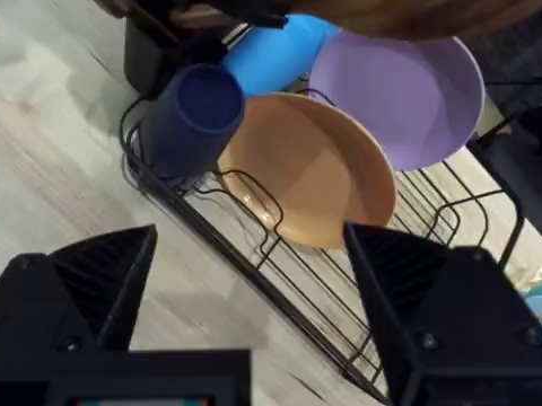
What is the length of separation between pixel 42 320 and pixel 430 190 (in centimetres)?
55.4

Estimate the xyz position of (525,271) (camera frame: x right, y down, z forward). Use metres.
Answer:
(0.385, 0.104, 0.655)

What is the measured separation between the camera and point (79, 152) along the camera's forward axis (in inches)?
15.09

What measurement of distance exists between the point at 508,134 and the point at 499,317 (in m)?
1.50

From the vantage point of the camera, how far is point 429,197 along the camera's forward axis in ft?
1.91

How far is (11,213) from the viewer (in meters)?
0.35

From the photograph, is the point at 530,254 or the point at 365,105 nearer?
the point at 365,105

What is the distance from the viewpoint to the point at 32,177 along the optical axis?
0.36 meters

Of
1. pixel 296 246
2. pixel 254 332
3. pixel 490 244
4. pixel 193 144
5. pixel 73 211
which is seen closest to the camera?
pixel 193 144

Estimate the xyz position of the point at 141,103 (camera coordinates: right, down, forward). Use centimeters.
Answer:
(-13.4, -10.3, 41.8)

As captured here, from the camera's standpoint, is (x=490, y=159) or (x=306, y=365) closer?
(x=306, y=365)

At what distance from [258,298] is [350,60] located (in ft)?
0.89

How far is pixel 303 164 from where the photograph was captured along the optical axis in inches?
15.23

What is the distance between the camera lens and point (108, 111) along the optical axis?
40.1cm

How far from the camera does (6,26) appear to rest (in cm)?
36.9

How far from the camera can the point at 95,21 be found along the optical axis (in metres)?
0.41

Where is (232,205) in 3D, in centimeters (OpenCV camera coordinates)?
(-4.3, 0.3, 44.8)

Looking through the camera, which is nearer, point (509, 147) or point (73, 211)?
point (73, 211)

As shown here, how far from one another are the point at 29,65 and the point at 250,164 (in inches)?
8.98

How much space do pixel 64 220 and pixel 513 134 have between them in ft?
4.82

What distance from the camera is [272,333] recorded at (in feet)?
1.47

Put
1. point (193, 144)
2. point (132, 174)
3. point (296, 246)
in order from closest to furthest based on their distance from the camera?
1. point (193, 144)
2. point (132, 174)
3. point (296, 246)

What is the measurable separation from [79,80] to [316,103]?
9.41 inches
